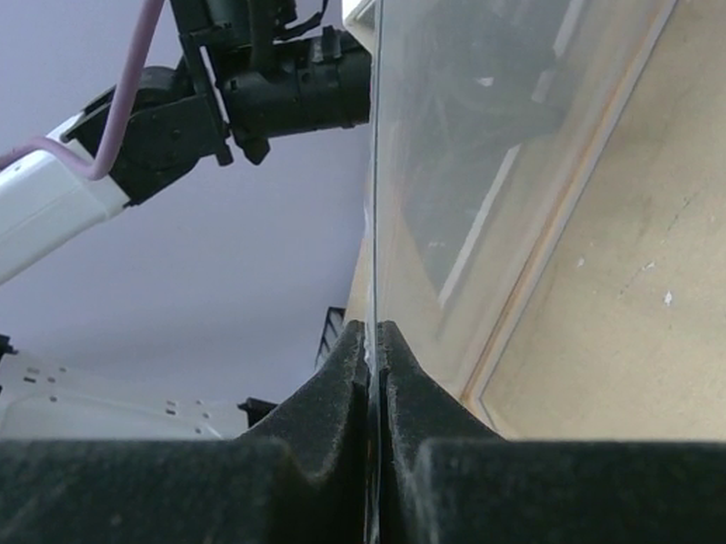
Prompt: Tell me how far into the scene point (573, 152) sits, measured from the camera.
Response: 15 inches

Prompt: Going by depth from the camera, is point (629, 153) the nearer one relative to point (341, 142)?
Response: yes

Prompt: Can you tell how far point (104, 28) is from the camera?
Response: 25 inches

